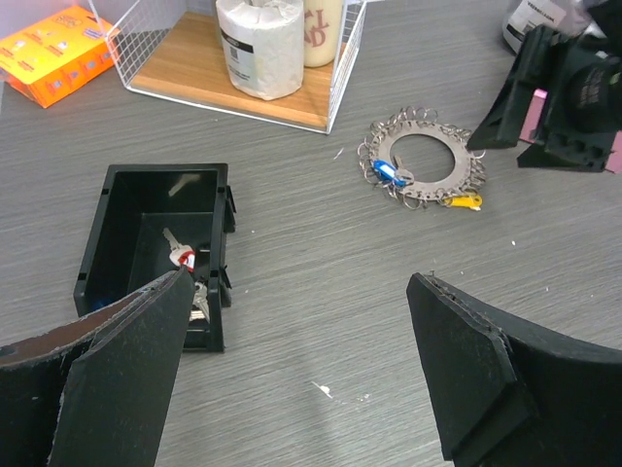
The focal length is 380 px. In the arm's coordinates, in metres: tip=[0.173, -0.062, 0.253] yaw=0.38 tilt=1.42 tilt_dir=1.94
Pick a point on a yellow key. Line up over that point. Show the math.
Yellow key: pixel (471, 201)
Where the gripper would land: (297, 388)
Gap right in the picture ~ 0.212 m
Gap up in the picture ~ 0.213 m
Picture right, in the arm's axes = (cos(yaw), sin(yaw)) = (cos(0.38), sin(0.38)) = (0.929, 0.371)
Picture up, in the arm's axes = (-sin(yaw), cos(yaw)) = (-0.371, 0.929)
Move = gap right * picture right + gap up * picture up = 0.212 * (0.929, 0.371) + 0.213 * (-0.371, 0.929) = (0.118, 0.277) m
New position = tip + move = (0.173, -0.062) + (0.118, 0.277) = (0.291, 0.215) m
Distance to move = sqrt(0.118**2 + 0.277**2) = 0.301 m
Lined up before the move (within 0.02 m)? 0.301 >= 0.02, so no
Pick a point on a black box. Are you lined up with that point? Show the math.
Black box: pixel (187, 198)
Where the gripper would land: (297, 388)
Gap right in the picture ~ -0.124 m
Gap up in the picture ~ 0.189 m
Picture right, in the arm's axes = (cos(yaw), sin(yaw)) = (cos(0.38), sin(0.38)) = (0.929, 0.371)
Picture up, in the arm's axes = (-sin(yaw), cos(yaw)) = (-0.371, 0.929)
Move = gap right * picture right + gap up * picture up = -0.124 * (0.929, 0.371) + 0.189 * (-0.371, 0.929) = (-0.185, 0.130) m
New position = tip + move = (0.173, -0.062) + (-0.185, 0.130) = (-0.012, 0.068) m
Distance to move = sqrt((-0.185)**2 + 0.130**2) = 0.226 m
Lined up (within 0.02 m)? 0.226 >= 0.02, so no
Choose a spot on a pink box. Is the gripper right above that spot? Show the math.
Pink box: pixel (536, 107)
Where the gripper would land: (297, 388)
Gap right in the picture ~ 0.217 m
Gap up in the picture ~ 0.217 m
Picture right, in the arm's axes = (cos(yaw), sin(yaw)) = (cos(0.38), sin(0.38)) = (0.929, 0.371)
Picture up, in the arm's axes = (-sin(yaw), cos(yaw)) = (-0.371, 0.929)
Move = gap right * picture right + gap up * picture up = 0.217 * (0.929, 0.371) + 0.217 * (-0.371, 0.929) = (0.121, 0.282) m
New position = tip + move = (0.173, -0.062) + (0.121, 0.282) = (0.294, 0.220) m
Distance to move = sqrt(0.121**2 + 0.282**2) = 0.307 m
Lined up (within 0.02 m)? 0.307 >= 0.02, so no
